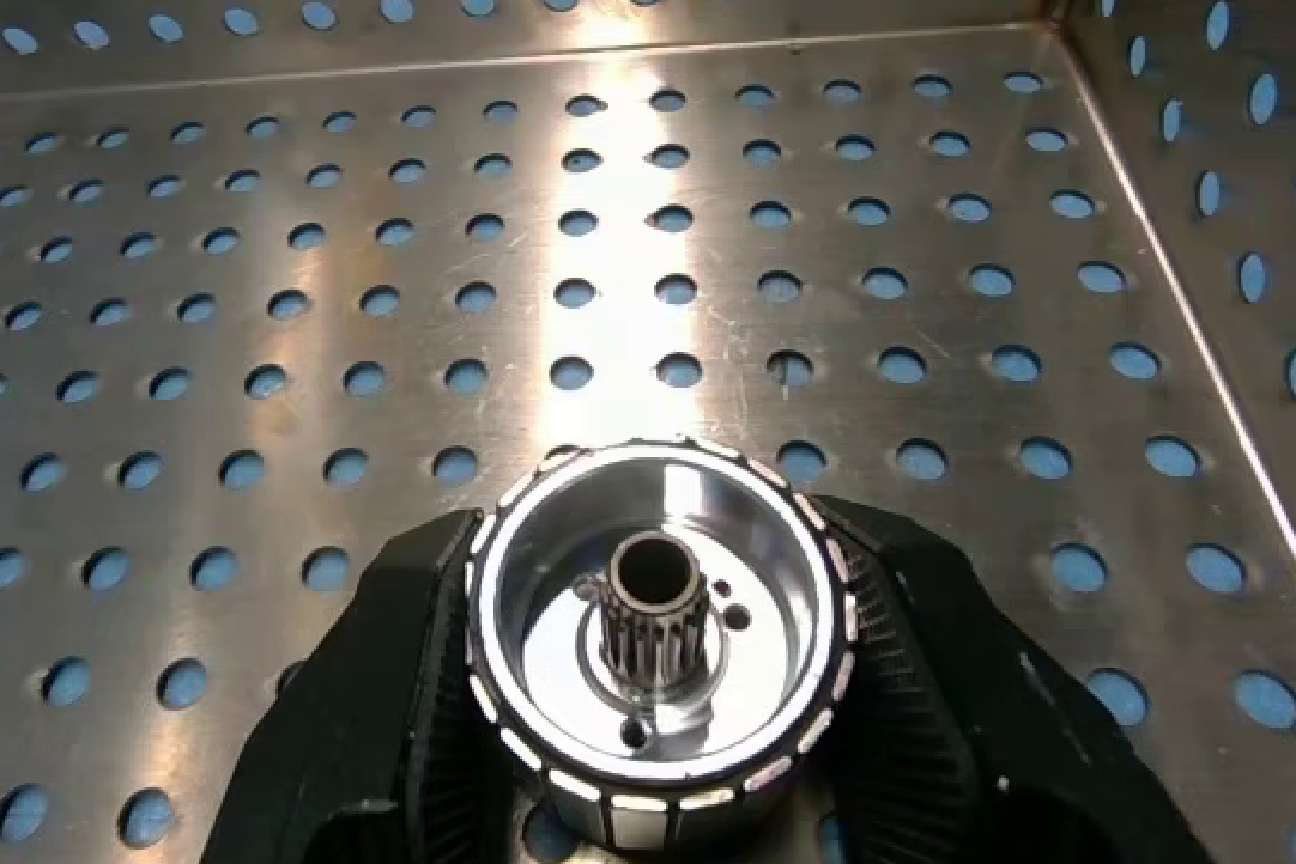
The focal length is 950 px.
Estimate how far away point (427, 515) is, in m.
0.131
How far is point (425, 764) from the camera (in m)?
0.069
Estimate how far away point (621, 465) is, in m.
0.103
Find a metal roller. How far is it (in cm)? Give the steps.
Position in the image: (662, 637)
Edge pixels: (661, 441), (661, 848)
Span in the image = 848 - 441 = 407 px
True span ≈ 4.0 cm
Depth = focal length × true span / span in the image = 950 × 4.0 / 407 = 9.3 cm
